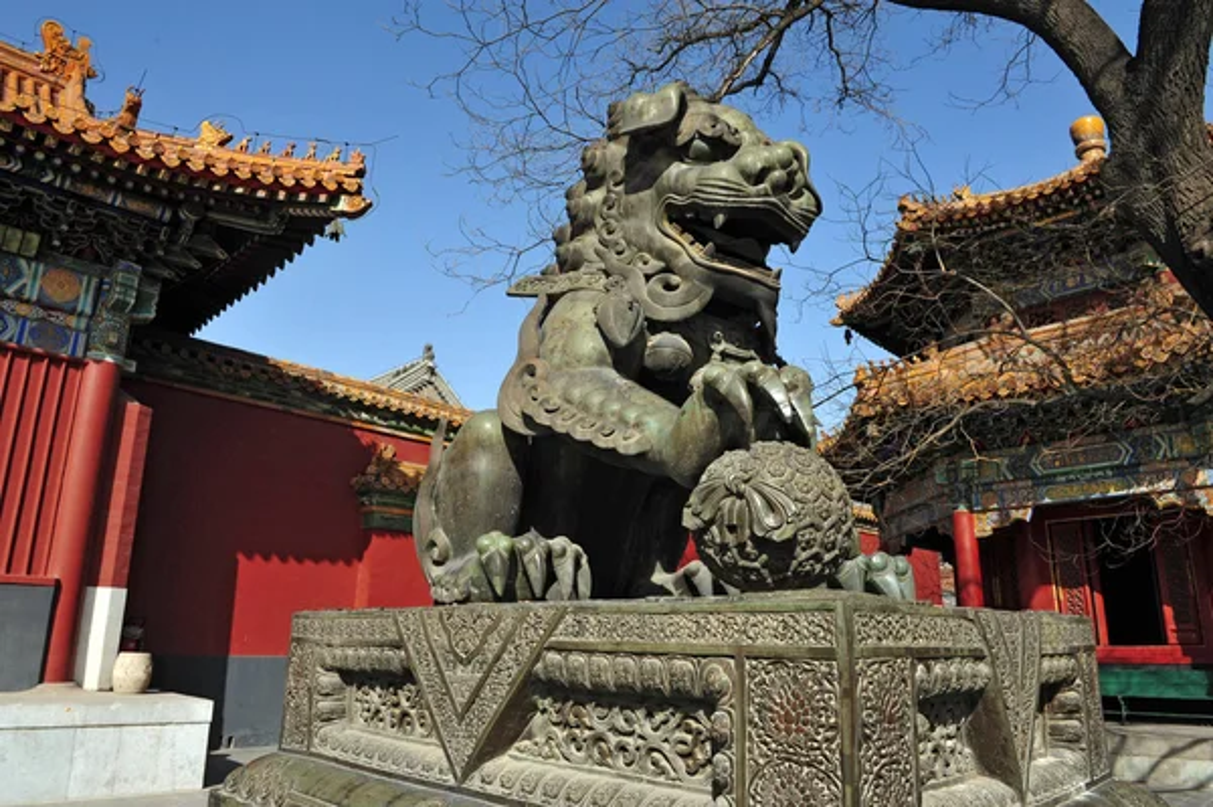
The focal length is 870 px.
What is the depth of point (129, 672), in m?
6.758
